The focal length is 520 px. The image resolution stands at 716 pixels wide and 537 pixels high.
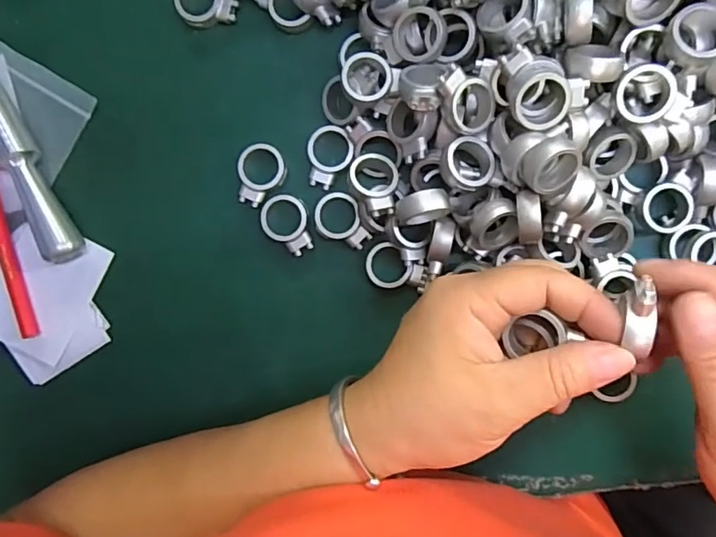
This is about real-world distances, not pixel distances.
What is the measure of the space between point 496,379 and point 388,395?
43 millimetres

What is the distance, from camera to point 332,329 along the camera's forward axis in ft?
0.972

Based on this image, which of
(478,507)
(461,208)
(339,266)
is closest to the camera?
(478,507)

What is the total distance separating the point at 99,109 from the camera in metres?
0.304

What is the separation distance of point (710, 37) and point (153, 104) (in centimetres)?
28.6

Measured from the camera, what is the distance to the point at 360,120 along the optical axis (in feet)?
0.888

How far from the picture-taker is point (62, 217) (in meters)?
0.296

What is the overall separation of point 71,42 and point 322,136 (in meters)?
0.157

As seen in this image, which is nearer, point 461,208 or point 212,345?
point 461,208

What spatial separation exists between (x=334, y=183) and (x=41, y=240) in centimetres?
16.4

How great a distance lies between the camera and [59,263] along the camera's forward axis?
29.8cm

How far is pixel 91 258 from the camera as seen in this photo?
30.6 cm

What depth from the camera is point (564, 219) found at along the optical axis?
24.6cm

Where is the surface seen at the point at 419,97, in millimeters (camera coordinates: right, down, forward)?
(29, -80, 240)

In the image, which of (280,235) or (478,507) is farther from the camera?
(280,235)

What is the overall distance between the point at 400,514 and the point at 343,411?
0.151ft

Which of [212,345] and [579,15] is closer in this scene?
[579,15]

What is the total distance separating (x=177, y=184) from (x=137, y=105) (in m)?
0.050

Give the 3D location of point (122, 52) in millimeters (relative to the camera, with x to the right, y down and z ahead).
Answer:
(-136, -125, 303)

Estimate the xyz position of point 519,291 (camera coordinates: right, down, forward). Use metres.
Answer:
(0.063, 0.009, 0.198)

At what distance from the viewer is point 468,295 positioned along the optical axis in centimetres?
20.2

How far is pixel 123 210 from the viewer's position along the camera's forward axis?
0.307 m

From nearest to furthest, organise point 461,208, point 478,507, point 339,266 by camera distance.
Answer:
point 478,507 < point 461,208 < point 339,266
